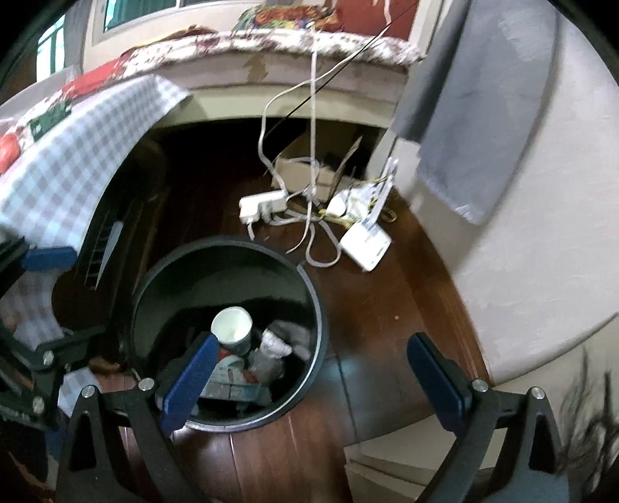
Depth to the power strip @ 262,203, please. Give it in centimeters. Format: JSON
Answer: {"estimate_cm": 63.6}
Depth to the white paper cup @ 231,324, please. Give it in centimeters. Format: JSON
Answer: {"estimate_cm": 39.5}
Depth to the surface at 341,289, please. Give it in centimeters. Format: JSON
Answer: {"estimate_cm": 57.5}
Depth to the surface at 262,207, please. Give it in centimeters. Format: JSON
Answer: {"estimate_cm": 63.8}
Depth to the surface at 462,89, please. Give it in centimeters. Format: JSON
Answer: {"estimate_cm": 22.9}
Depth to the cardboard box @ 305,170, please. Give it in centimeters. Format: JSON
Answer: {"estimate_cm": 68.1}
